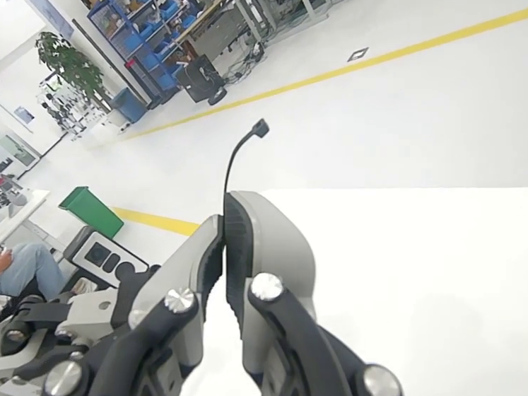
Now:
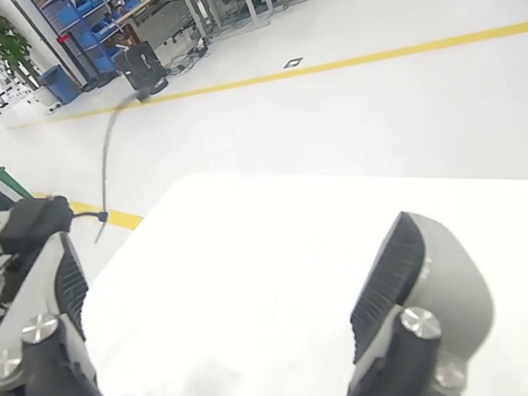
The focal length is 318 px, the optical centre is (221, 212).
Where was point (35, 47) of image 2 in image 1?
[106, 75]
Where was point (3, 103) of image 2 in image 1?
[82, 127]
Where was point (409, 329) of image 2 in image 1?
moved
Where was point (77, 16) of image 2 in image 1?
[140, 41]
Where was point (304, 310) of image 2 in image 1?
[412, 348]
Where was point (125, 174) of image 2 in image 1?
[191, 185]
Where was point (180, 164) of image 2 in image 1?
[244, 172]
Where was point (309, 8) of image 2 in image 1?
out of view
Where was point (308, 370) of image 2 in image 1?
out of view
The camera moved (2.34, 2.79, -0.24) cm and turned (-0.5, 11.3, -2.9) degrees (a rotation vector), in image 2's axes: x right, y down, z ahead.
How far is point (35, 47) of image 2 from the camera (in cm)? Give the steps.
Match in image 1: (106, 75)
Lens distortion: small
With the camera's turn undone = (106, 75) rotated by (0.5, -11.3, 2.9) degrees = (36, 50)
Shift in y = 50 - 47 = 3 px, too small to triangulate
Depth ≈ 496.0 cm
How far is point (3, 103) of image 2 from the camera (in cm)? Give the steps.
Match in image 1: (82, 127)
Lens distortion: small
With the camera's turn undone = (82, 127) rotated by (0.5, -11.3, 2.9) degrees = (4, 104)
Shift in x = 4 - 3 = 1 px, too small to triangulate
Depth ≈ 592.4 cm
